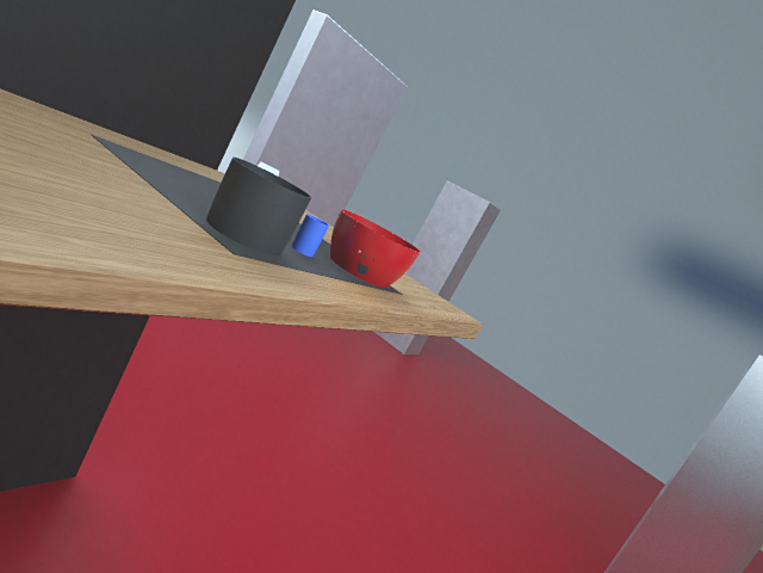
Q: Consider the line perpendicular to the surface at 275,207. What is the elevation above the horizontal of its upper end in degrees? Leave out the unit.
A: 1
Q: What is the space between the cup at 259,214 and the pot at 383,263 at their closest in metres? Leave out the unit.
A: 0.089
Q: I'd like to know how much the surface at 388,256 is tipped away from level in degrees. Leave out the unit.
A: 82
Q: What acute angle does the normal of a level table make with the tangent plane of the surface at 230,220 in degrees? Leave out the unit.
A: 3
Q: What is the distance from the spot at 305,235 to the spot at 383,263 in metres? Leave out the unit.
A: 0.104
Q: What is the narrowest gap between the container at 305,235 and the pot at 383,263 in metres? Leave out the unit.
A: 0.024
